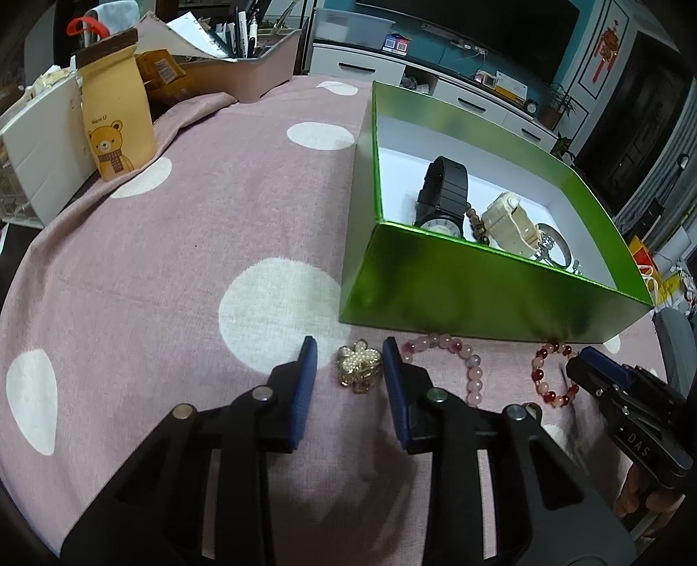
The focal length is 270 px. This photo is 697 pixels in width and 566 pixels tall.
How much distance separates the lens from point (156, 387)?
97 mm

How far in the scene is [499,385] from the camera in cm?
13.4

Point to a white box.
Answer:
(39, 144)

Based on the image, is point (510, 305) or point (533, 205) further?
point (533, 205)

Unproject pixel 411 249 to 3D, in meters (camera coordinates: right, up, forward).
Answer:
(0.021, 0.009, 0.089)

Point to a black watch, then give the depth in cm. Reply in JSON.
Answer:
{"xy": [442, 192], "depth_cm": 15.1}

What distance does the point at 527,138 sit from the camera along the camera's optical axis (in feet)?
5.186

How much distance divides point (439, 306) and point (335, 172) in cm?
15.2

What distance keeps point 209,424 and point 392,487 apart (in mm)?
88

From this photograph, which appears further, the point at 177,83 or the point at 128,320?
the point at 177,83

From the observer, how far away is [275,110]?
278 mm

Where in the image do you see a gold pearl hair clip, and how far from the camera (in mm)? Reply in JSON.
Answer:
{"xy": [360, 368], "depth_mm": 119}

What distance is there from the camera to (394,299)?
11.6 centimetres

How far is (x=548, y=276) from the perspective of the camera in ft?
0.306

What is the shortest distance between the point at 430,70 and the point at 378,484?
6.354ft

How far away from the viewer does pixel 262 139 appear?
0.230m

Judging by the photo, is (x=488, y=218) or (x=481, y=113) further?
(x=481, y=113)

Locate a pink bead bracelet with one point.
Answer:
(462,362)

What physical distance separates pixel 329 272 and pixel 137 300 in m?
0.118

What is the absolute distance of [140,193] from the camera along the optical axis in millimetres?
162

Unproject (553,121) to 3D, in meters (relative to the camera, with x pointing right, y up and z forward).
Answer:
(1.783, 1.345, 1.518)

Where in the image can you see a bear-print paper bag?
(116, 109)

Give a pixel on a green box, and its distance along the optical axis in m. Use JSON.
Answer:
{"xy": [458, 296], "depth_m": 0.111}
